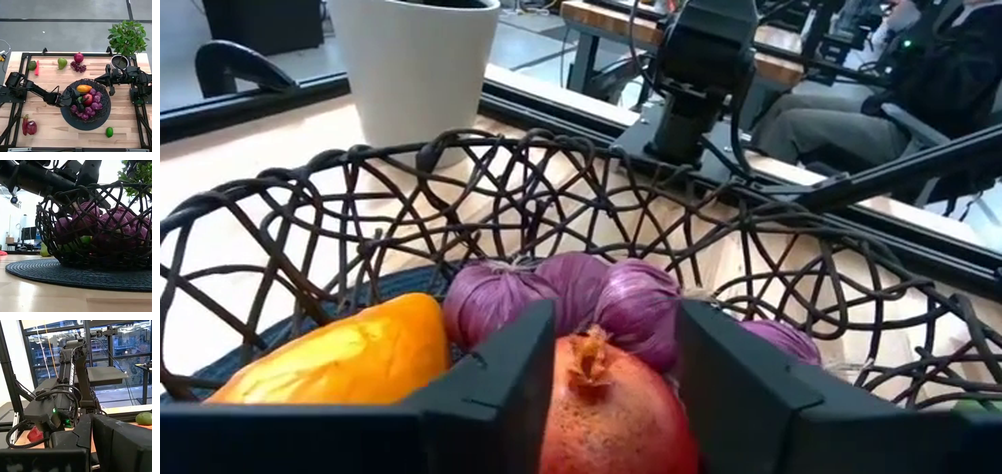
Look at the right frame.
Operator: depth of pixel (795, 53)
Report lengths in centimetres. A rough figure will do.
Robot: Depth: 127 centimetres.
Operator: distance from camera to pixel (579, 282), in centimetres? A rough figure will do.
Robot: Estimated at 19 centimetres.
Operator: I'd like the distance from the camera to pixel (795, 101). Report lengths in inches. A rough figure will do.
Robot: It's roughly 60 inches from the lens.
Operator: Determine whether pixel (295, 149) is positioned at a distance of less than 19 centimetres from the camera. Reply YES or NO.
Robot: NO
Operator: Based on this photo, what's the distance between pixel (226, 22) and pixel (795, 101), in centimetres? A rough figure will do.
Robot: Around 324 centimetres, point to point.
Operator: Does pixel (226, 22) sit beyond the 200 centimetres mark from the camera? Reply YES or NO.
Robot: YES
